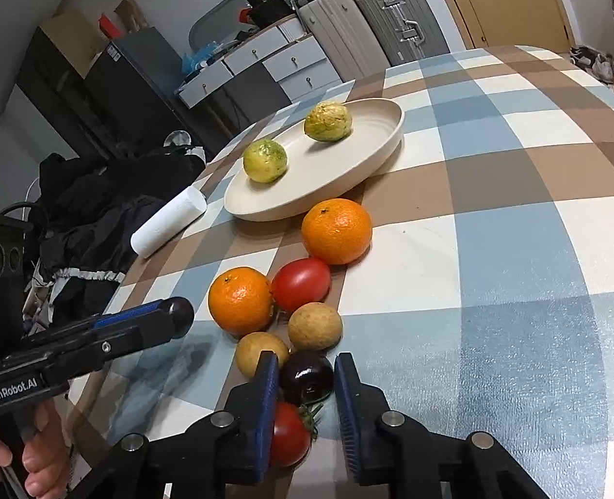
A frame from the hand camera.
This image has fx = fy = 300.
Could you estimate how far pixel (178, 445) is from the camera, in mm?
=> Approximately 62 millimetres.
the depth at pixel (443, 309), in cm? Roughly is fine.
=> 12 centimetres from the camera.
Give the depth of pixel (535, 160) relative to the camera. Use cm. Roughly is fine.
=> Pixel (535, 160) sits about 15 centimetres away.
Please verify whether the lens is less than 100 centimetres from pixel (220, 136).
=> nope
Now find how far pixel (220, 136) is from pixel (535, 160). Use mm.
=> approx 2320 millimetres
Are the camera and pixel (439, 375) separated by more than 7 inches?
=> nope
